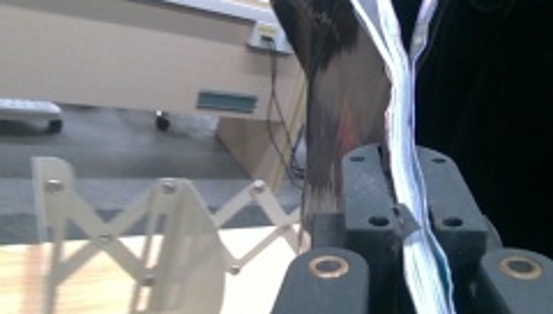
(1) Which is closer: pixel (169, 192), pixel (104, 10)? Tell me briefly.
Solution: Of pixel (169, 192) and pixel (104, 10), the lower depth value goes to pixel (169, 192).
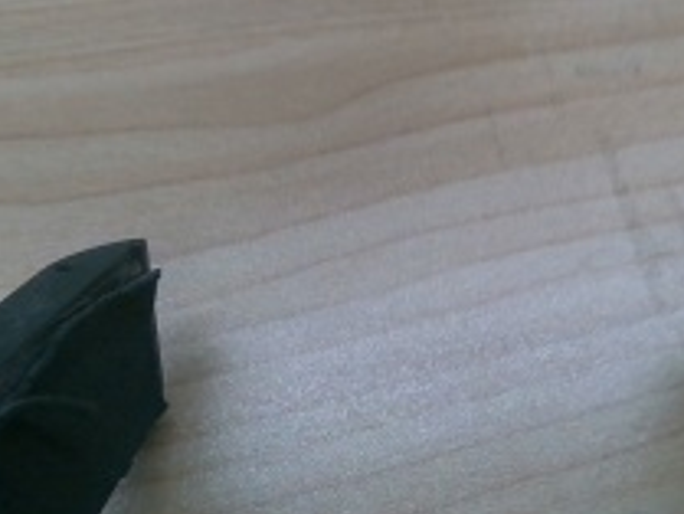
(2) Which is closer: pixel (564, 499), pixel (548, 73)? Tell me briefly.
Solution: Of pixel (564, 499) and pixel (548, 73), the lower depth value goes to pixel (564, 499).
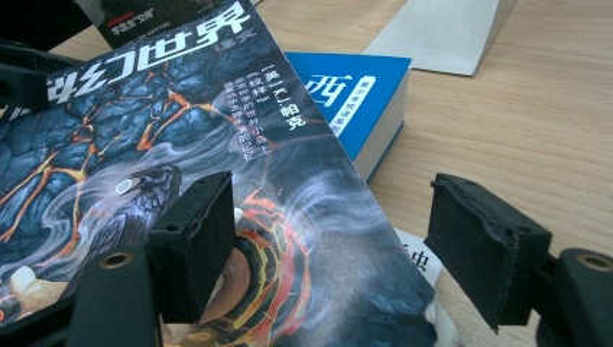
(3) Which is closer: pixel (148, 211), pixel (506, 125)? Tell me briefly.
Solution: Of pixel (148, 211) and pixel (506, 125), the lower depth value goes to pixel (148, 211).
